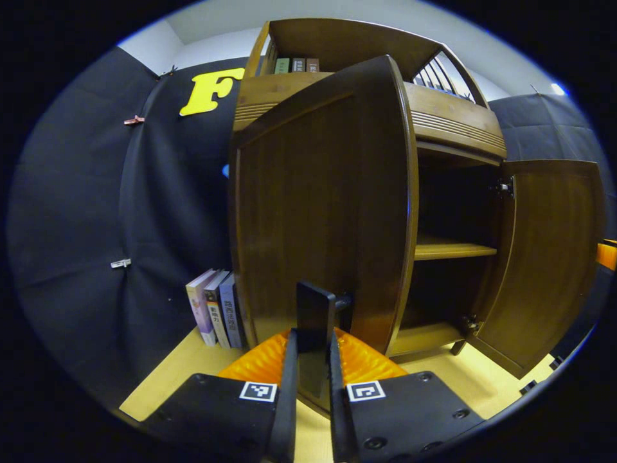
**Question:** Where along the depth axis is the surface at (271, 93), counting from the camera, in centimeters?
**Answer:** Approximately 28.1 cm.

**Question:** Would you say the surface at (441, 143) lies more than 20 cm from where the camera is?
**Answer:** Yes.

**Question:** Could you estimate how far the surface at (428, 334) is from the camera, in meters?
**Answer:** Approximately 0.430 m.

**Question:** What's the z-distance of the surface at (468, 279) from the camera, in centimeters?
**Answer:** Approximately 40.8 cm.

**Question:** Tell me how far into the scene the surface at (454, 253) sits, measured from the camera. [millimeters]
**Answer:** Approximately 324 mm.

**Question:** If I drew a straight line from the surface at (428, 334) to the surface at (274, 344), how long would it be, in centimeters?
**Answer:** Approximately 53.5 cm.

